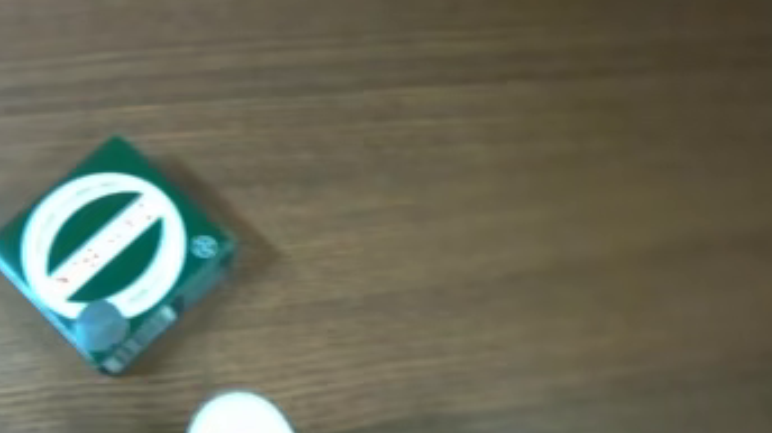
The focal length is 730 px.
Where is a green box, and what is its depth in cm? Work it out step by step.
Pixel: (111, 252)
Edges: (47, 315), (176, 190)
Size in the image = sqrt((176 - 47)^2 + (315 - 190)^2) = 180 px
Physical size ≈ 6.3 cm
Depth = focal length * physical size / size in the image = 730 * 6.3 / 180 = 25.6 cm
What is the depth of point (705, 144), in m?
0.327
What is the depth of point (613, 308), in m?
0.299
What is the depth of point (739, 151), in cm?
32.8
